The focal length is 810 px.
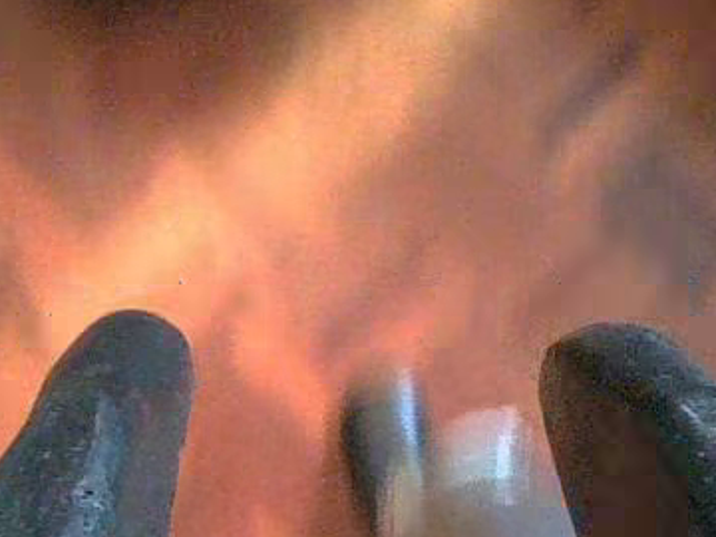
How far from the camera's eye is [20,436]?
6.9 centimetres

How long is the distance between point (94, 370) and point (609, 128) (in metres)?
0.681

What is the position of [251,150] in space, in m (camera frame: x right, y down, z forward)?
(-0.091, -0.099, 0.677)

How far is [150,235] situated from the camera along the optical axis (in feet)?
2.177

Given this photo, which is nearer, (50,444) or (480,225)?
(50,444)

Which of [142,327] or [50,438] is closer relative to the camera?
[50,438]

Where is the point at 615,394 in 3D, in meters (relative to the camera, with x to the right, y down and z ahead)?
(0.027, 0.013, 0.084)

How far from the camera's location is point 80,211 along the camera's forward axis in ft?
2.191

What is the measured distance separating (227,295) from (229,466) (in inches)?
5.51

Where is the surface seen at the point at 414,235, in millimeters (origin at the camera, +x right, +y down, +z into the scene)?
(46, -26, 667)

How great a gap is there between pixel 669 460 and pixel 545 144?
2.099 feet

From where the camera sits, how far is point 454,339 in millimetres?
657

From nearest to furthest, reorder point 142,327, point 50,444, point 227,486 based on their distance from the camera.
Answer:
point 50,444
point 142,327
point 227,486

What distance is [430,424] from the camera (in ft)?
2.118

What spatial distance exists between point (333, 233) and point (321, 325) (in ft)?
0.252

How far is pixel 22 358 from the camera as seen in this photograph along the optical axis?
0.641 m

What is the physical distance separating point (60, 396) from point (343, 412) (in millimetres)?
583

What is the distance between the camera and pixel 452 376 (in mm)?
651

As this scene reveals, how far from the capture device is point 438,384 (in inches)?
25.59

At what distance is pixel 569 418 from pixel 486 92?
620 mm

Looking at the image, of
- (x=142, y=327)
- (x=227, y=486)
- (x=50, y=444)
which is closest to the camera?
(x=50, y=444)

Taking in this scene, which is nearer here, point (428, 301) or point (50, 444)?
point (50, 444)

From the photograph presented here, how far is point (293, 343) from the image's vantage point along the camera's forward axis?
65.3 centimetres
